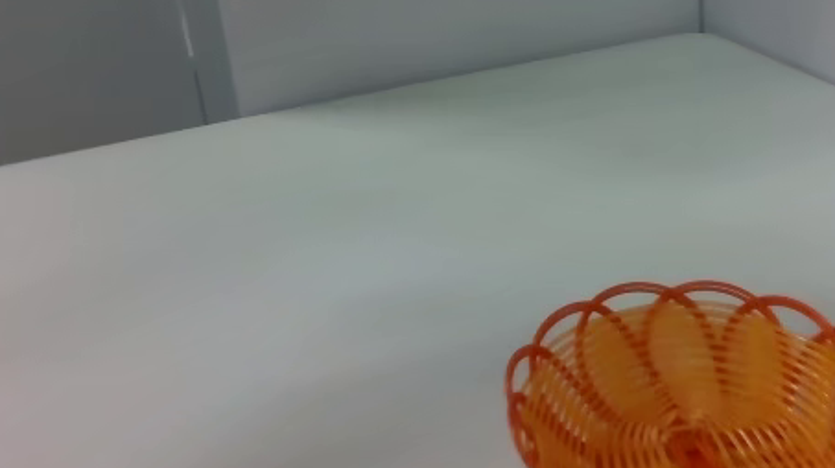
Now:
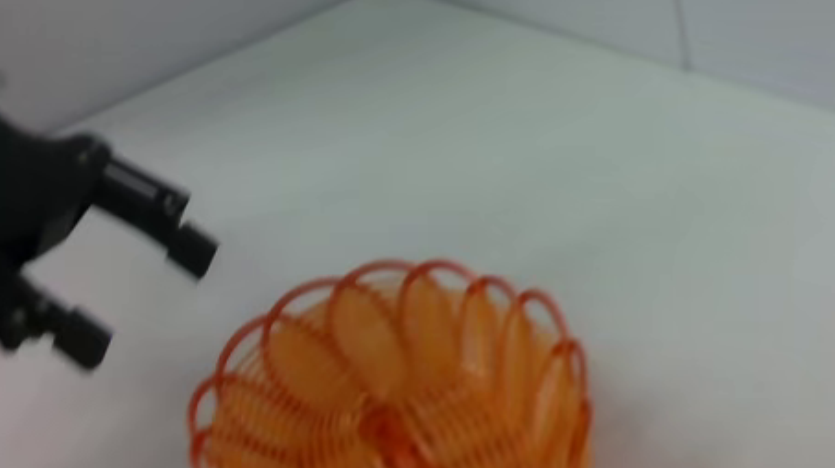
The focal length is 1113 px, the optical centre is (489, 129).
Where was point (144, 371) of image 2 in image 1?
[433, 330]
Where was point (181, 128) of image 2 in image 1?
[486, 118]
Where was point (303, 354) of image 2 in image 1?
[615, 353]
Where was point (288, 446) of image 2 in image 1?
[587, 441]
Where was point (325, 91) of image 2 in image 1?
[635, 115]
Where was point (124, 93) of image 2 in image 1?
[434, 74]
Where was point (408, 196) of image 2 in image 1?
[722, 233]
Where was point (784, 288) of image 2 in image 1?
out of view
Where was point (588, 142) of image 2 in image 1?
out of view
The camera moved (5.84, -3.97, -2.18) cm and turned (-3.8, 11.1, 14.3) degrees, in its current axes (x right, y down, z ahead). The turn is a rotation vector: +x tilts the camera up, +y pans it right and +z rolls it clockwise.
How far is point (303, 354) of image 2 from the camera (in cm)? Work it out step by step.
Match in image 1: (615, 353)
Lens distortion: small
Without the rotation = (615, 353) rotated by (3.8, -11.1, -14.3) degrees = (442, 266)
Shift in x = 442 - 303 = 139 px
Pixels from centre = 442 - 489 = -47 px
Depth = (focal length * move right - pixels from centre * move ahead) / shift = (1113 * 5.84 - (-47) * (-2.18)) / 139 = (6499.92 - 102.46) / 139 = 6397.46 / 139 = 46.0 cm
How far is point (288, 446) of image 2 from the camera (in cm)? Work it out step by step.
Match in image 1: (587, 441)
Lens distortion: small
Without the rotation = (587, 441) rotated by (3.8, -11.1, -14.3) degrees = (437, 356)
Shift in x = 437 - 288 = 149 px
Pixels from centre = 437 - 489 = -52 px
Depth = (focal length * move right - pixels from centre * move ahead) / shift = (1113 * 5.84 - (-52) * (-2.18)) / 149 = (6499.92 - 113.36) / 149 = 6386.56 / 149 = 42.9 cm
